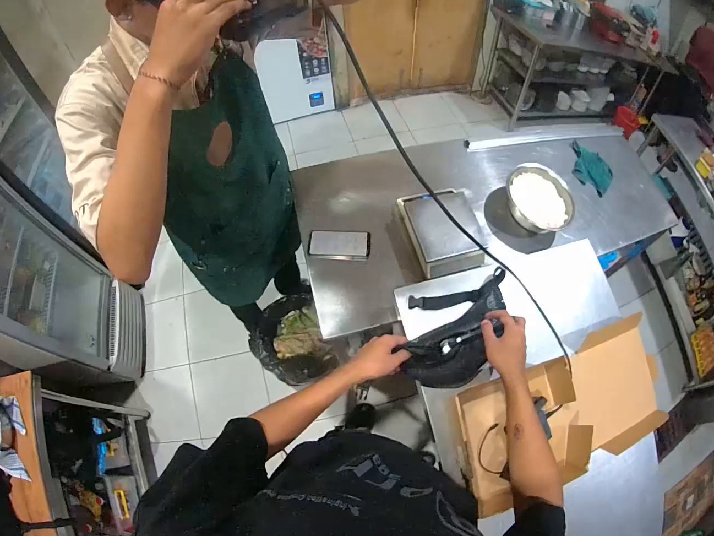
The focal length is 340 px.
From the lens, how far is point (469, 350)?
648 mm

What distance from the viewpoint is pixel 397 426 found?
4.475 ft

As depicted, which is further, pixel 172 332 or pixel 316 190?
pixel 172 332

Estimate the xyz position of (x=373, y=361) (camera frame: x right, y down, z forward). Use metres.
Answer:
(0.029, 0.163, 0.574)

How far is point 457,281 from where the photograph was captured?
2.528ft

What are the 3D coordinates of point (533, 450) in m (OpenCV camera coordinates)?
(0.274, 0.281, 0.414)

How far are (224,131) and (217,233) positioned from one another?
0.26 meters

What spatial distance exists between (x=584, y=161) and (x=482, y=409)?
0.98m

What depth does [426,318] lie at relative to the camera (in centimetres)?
72.5

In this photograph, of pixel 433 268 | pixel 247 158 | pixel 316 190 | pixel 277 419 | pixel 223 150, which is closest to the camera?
pixel 277 419

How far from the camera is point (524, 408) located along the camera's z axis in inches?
18.43

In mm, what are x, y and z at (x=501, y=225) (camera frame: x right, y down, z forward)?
(420, -124, 915)

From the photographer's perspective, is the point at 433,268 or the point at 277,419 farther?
the point at 433,268

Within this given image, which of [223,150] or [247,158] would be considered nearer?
[223,150]

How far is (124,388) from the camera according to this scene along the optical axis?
1.36m

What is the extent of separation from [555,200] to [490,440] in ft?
2.35

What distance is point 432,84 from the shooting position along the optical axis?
224.4 cm

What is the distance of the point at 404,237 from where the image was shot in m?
0.90

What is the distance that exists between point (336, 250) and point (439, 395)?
45.8 cm

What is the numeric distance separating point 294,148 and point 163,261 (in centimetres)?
112.8

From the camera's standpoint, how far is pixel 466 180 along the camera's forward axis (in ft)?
3.40

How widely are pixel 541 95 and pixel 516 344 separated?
2.16m

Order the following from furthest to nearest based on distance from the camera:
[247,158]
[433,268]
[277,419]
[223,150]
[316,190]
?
1. [316,190]
2. [433,268]
3. [247,158]
4. [223,150]
5. [277,419]
